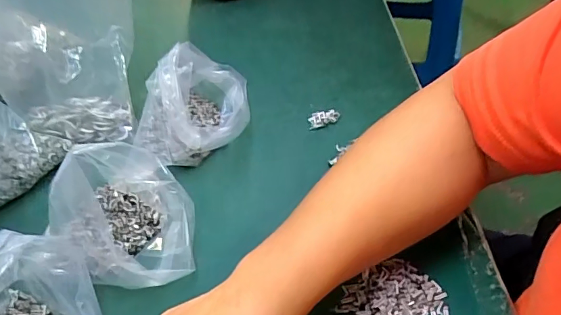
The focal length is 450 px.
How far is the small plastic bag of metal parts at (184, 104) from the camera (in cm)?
40.8
